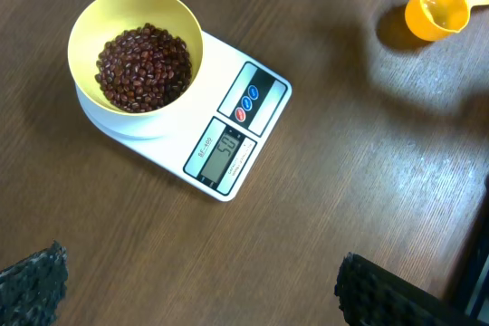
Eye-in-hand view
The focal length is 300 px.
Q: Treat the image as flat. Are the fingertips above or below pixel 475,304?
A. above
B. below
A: A. above
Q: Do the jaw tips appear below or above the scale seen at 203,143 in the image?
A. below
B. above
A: A. below
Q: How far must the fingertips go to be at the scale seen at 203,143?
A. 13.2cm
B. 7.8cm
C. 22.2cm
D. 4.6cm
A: C. 22.2cm
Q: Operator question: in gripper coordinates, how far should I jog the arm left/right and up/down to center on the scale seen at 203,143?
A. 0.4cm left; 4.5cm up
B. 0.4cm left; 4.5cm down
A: B. 0.4cm left; 4.5cm down
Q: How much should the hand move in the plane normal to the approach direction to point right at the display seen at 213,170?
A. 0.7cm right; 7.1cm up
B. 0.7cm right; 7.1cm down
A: B. 0.7cm right; 7.1cm down
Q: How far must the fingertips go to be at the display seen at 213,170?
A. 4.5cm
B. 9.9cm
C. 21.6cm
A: C. 21.6cm
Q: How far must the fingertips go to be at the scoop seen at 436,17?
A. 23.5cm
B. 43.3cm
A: B. 43.3cm
